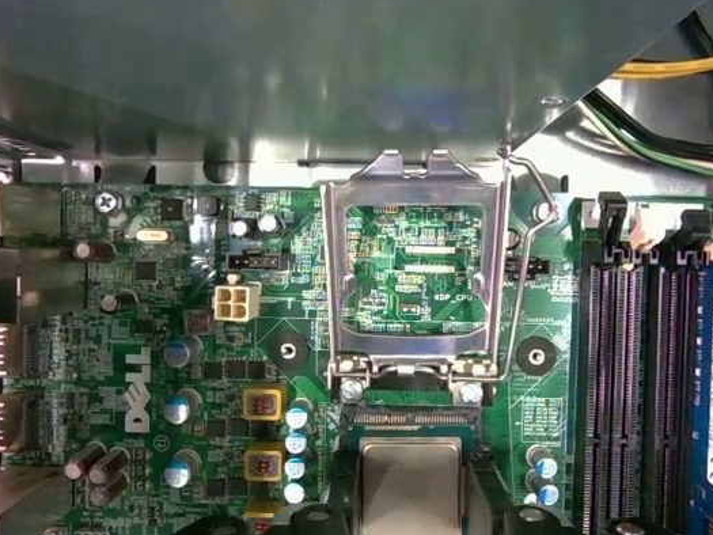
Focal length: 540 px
Question: Is the spot at (522, 224) at less than 10 cm from the camera? (Y/N)
Answer: N

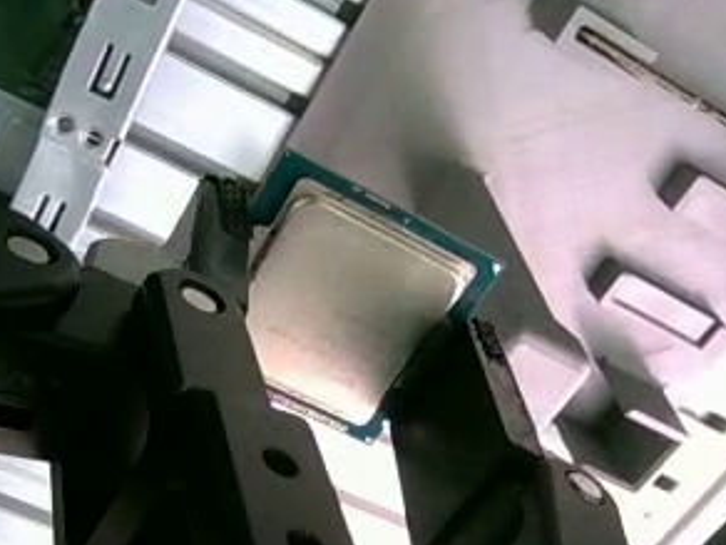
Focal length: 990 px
Question: Is the spot at (578, 237) at less than 17 cm from the camera? (Y/N)
Answer: N

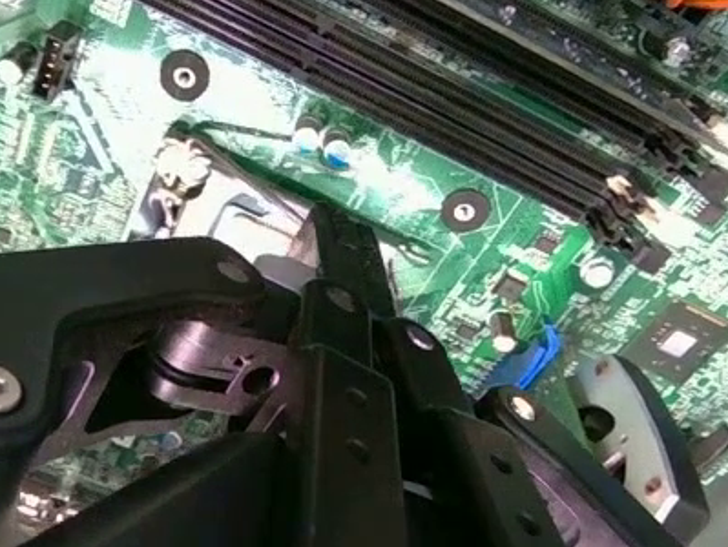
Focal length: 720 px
Question: Is the spot at (292, 66) at less than 20 cm from the camera? (Y/N)
Answer: Y

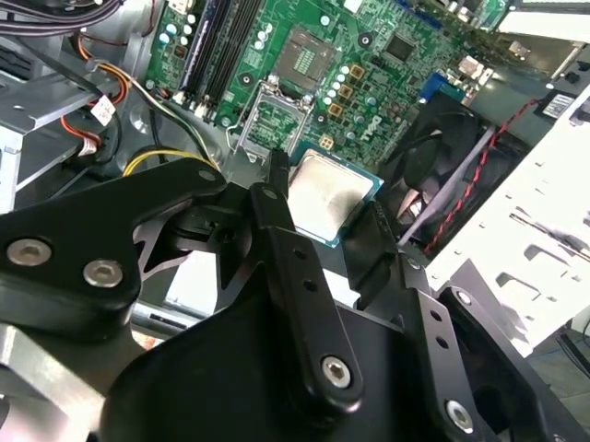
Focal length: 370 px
Question: Is the spot at (445, 25) at less than 10 cm from the camera? (Y/N)
Answer: N

